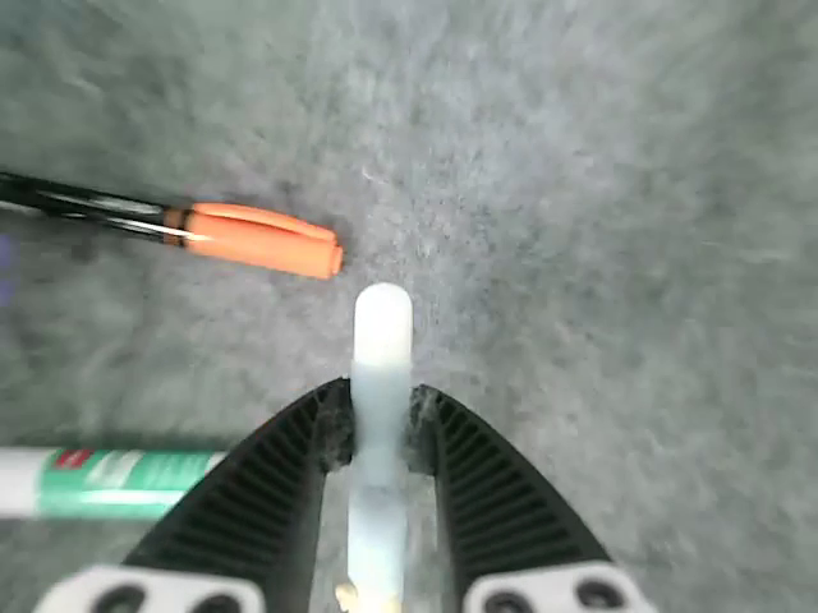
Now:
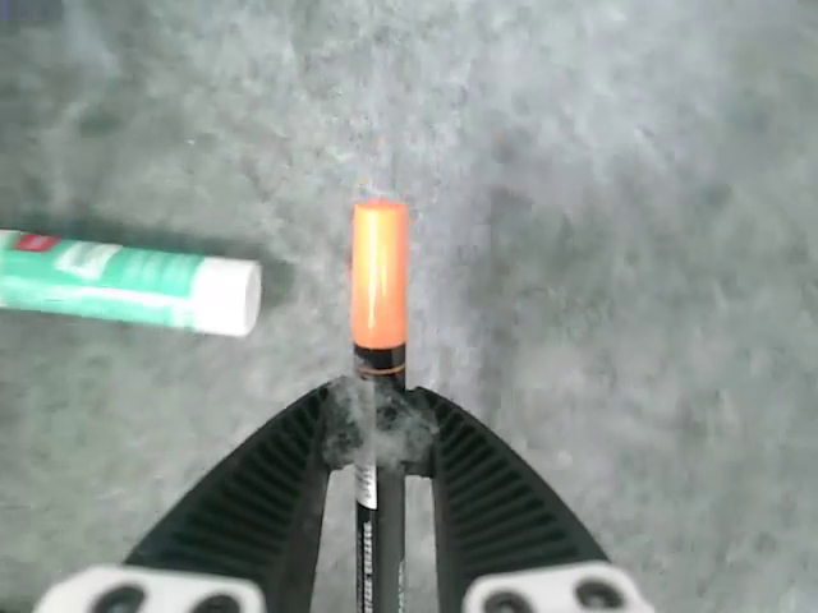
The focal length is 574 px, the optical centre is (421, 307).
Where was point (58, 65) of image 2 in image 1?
[82, 317]
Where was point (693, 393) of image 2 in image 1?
[652, 529]
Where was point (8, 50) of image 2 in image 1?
[39, 308]
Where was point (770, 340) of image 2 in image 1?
[709, 473]
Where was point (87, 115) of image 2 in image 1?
[106, 352]
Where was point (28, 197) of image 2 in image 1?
[57, 422]
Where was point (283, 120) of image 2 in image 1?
[267, 339]
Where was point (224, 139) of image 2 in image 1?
[220, 359]
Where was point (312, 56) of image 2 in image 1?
[288, 289]
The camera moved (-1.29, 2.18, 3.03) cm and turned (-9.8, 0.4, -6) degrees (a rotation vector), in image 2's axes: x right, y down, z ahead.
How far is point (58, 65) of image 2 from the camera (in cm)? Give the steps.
Match in image 1: (82, 317)
Lens distortion: small
Without the rotation = (82, 317) rotated by (9.8, -0.4, 6) degrees = (77, 181)
Shift in y = 181 − 65 = 116 px
Pixels from centre = 181 − 307 = -126 px
Depth = (focal length × move down − pixels from centre × move ahead) / shift = (574 × 2.18 − (-126) × 3.03) / 116 = (1251.32 − (-381.78)) / 116 = 1633.1 / 116 = 14.1 cm
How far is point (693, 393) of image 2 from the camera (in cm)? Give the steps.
Match in image 1: (652, 529)
Lens distortion: small
Without the rotation = (652, 529) rotated by (9.8, -0.4, 6) degrees = (617, 443)
Shift in x = 617 − 693 = -76 px
Pixels from centre = 617 − 421 = 196 px
Depth = (focal length × move right − pixels from centre × move ahead) / shift = (574 × (-1.29) − 196 × 3.03) / (-76) = (-740.46 − 593.88) / (-76) = -1334.34 / (-76) = 17.6 cm
